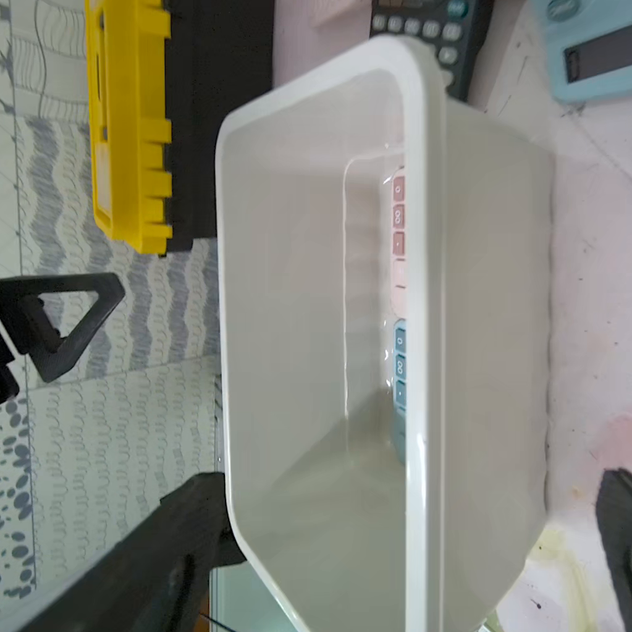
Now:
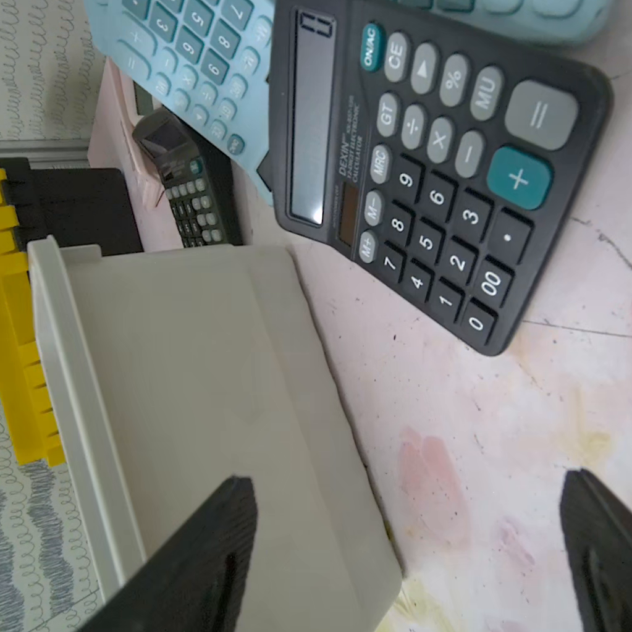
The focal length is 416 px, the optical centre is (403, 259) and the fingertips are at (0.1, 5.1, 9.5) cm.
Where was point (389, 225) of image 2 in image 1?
out of view
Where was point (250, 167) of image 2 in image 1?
[557, 40]
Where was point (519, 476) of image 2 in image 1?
out of view
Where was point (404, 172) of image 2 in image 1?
out of view
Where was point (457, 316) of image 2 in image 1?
out of view
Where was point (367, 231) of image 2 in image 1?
out of view
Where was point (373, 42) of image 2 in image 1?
out of view
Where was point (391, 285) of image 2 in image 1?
out of view
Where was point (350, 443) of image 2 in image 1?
[541, 385]
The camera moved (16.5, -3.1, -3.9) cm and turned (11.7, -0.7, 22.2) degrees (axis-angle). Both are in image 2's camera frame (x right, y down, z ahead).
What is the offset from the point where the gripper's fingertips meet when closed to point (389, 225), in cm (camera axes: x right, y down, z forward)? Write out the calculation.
In image 1: out of view, so can't triangulate
Estimated depth ≈ 19.9 cm
Right of the camera = (x − centre x) × depth ÷ focal length = (389 − 403) × 19.9 ÷ 416 = -0.7 cm
Down from the camera = (y − centre y) × depth ÷ focal length = (225 − 259) × 19.9 ÷ 416 = -1.6 cm
From the fingertips = (right, down, depth) − fingertips = (-0.7, -1.6, 19.9) − (0.1, 5.1, 9.5) = (-0.8, -6.7, 10.4) cm
Between the fingers? no
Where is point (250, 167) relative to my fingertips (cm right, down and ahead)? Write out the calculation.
In image 1: (557, 40)
Lens distortion: small
Corrected for the turn = (557, 40) rotated by (-11.7, 0.7, -22.2) degrees = (478, 99)
Shift in x = 478 − 250 = 228 px
Pixels from centre = 478 − 403 = 75 px
Depth = (focal length × move right − pixels from centre × move ahead) ÷ shift = (416 × 16.5 − 75 × (-3.9)) ÷ 228 = (6864 − (-292.5)) ÷ 228 = 7156.5 ÷ 228 = 31.4 cm
Right of the camera ≈ -11.5 cm
Down from the camera ≈ -6.5 cm
From the fingertips = (right, down, depth) − fingertips = (-11.5, -6.5, 31.4) − (0.1, 5.1, 9.5) = (-11.6, -11.6, 21.9) cm
Between the fingers? no
